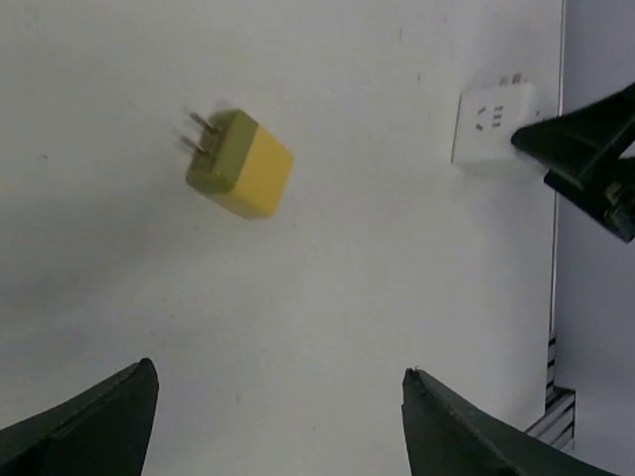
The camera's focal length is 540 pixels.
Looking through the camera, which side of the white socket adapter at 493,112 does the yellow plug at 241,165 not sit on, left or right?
Right
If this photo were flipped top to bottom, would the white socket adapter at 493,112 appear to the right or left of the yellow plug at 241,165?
Right
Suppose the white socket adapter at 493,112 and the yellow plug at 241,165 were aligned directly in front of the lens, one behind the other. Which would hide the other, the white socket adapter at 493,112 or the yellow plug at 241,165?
The yellow plug
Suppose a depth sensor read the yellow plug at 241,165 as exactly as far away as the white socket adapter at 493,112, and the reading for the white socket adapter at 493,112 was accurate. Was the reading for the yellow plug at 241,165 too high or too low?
Too high
